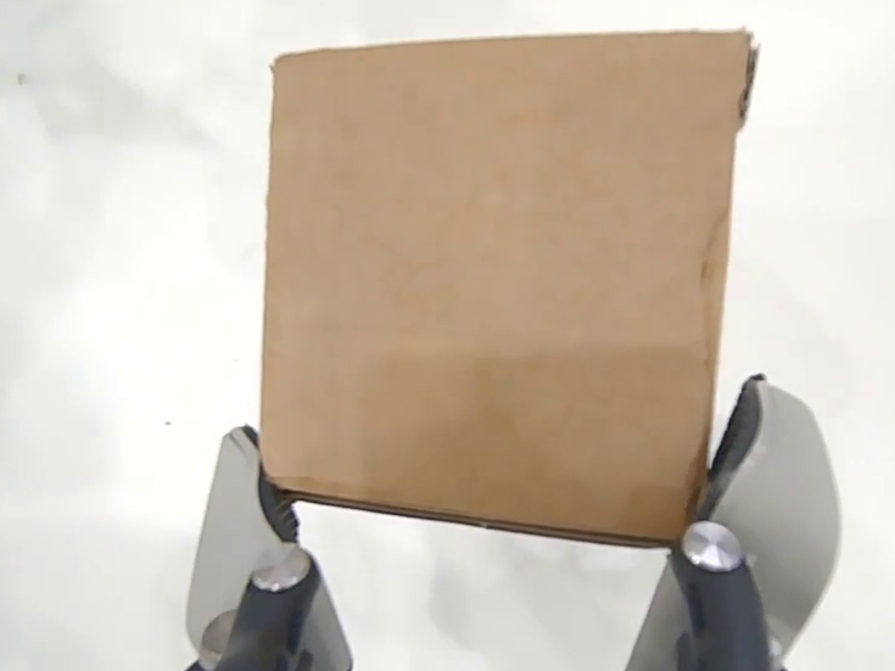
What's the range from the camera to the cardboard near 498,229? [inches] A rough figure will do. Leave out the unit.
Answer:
4
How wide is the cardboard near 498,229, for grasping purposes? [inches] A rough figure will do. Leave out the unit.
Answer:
3
